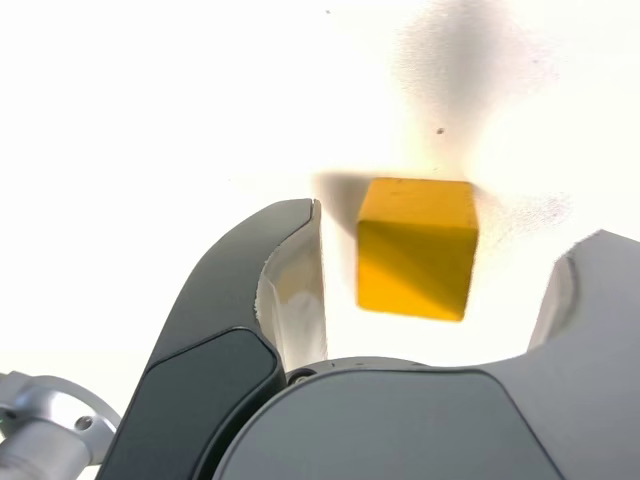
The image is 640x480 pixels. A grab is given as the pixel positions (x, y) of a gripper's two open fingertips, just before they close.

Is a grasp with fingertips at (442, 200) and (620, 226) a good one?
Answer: No

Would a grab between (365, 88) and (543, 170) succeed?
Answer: No

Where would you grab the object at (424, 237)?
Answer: [[341, 227], [497, 238]]

